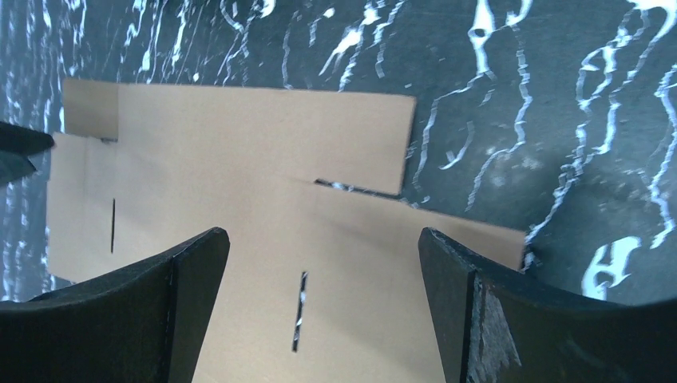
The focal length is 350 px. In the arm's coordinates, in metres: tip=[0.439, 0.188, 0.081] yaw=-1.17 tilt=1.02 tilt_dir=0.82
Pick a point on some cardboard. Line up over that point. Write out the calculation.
Cardboard: pixel (215, 161)
Going straight down, the gripper lands at: (386, 225)
Gap right in the picture ~ -0.148 m
Gap up in the picture ~ 0.048 m
Picture right, in the arm's axes = (cos(yaw), sin(yaw)) = (cos(-1.17), sin(-1.17)) = (0.390, -0.921)
Picture up, in the arm's axes = (-sin(yaw), cos(yaw)) = (0.921, 0.390)
Move = gap right * picture right + gap up * picture up = -0.148 * (0.390, -0.921) + 0.048 * (0.921, 0.390) = (-0.014, 0.155) m
Goal = tip + move = (0.439, 0.188) + (-0.014, 0.155) = (0.425, 0.343) m
Distance to move = sqrt((-0.014)**2 + 0.155**2) = 0.156 m
Lined up before moving (within 0.02 m)? 0.156 >= 0.02, so no
